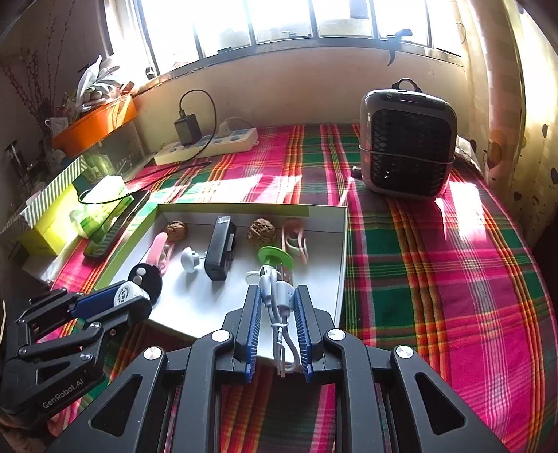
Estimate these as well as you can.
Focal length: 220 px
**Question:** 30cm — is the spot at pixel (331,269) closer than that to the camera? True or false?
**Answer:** true

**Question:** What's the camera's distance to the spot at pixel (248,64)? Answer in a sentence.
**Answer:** It's 41.5cm away.

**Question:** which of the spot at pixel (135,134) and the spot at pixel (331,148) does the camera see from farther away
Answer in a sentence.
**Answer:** The spot at pixel (135,134) lies farther out.

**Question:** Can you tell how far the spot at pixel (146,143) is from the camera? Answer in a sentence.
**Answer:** I'd estimate 57.0cm.

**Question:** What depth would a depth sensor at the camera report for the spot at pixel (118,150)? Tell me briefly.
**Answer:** Approximately 46.7cm.

